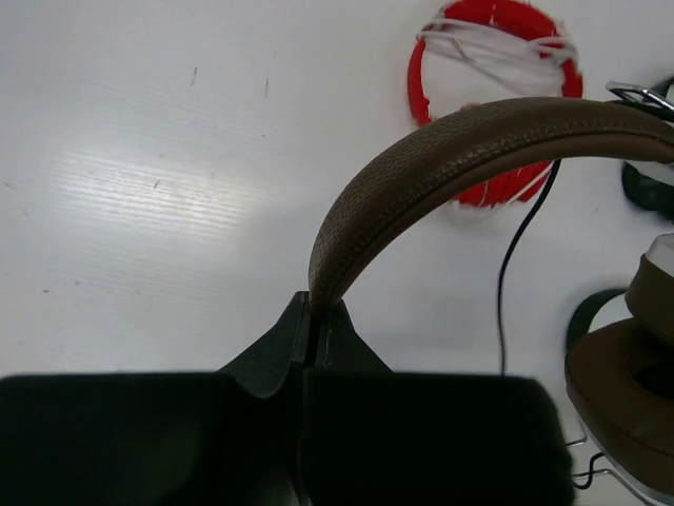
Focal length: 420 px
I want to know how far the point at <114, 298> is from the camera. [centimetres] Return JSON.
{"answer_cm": 36.7}
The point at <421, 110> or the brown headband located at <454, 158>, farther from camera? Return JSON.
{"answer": "point at <421, 110>"}
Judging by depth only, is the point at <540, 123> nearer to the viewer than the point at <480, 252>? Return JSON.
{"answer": true}
